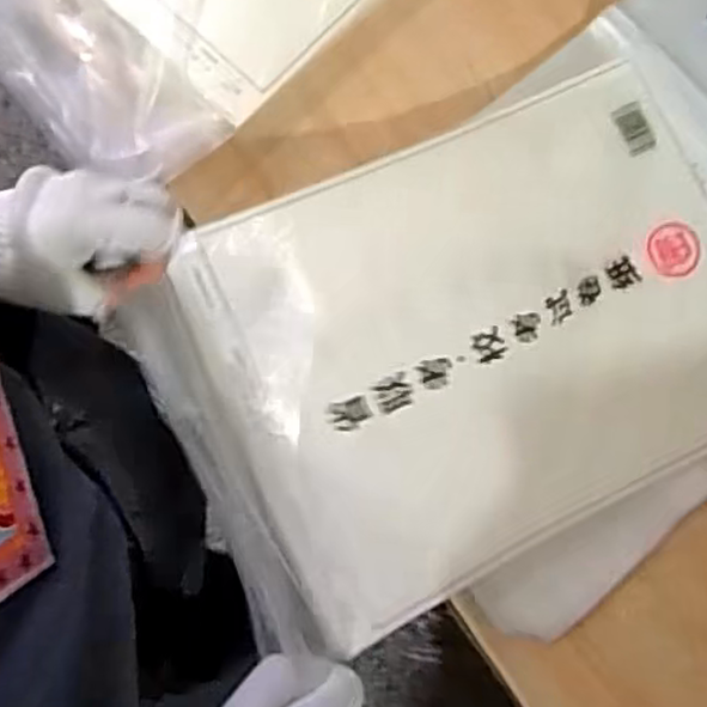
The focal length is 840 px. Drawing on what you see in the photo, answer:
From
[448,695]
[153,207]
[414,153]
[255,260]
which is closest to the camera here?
[153,207]

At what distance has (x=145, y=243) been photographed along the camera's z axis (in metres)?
0.43

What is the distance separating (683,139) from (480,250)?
170mm

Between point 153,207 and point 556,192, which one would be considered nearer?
point 153,207

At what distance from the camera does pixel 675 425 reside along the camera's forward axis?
0.56 meters

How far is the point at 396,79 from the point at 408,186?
92 mm

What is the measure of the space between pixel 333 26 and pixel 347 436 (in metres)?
0.28

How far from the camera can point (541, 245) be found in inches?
22.52

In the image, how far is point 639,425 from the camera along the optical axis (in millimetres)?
557

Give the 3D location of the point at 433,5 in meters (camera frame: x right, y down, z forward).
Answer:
(0.059, -0.259, 0.609)

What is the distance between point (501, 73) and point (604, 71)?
0.07 meters

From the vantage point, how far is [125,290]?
448mm

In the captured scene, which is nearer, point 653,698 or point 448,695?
point 653,698

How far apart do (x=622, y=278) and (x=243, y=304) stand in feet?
0.83

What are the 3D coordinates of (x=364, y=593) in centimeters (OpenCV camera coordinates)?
(0.5, 13.5, 50.2)

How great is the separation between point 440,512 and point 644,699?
178mm

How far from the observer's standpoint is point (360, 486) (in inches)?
20.73

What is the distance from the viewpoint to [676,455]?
1.825ft

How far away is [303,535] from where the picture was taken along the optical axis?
50.0cm

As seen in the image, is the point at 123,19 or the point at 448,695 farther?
the point at 448,695

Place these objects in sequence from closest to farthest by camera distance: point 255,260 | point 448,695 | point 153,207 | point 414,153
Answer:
point 153,207, point 255,260, point 414,153, point 448,695

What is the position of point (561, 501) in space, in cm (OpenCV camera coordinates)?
(12.7, 8.9, 54.8)

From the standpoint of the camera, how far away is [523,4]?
0.62 metres
